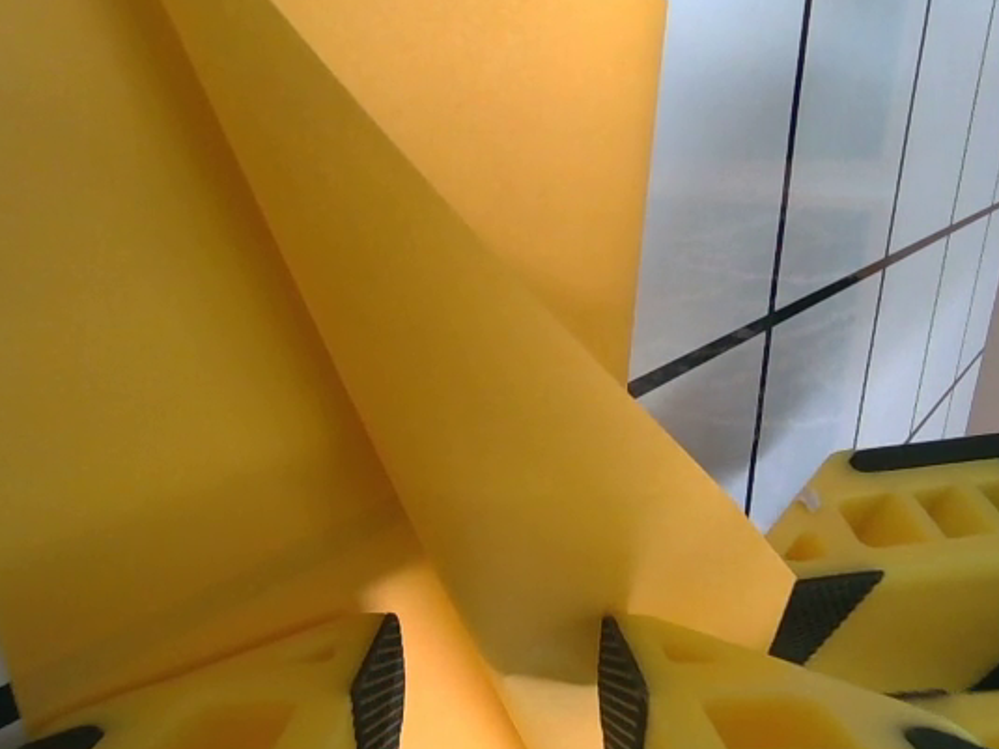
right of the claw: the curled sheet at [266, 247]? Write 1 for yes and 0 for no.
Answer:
0
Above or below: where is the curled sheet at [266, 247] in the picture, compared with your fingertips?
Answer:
above
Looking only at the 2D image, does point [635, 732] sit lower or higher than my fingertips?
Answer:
lower
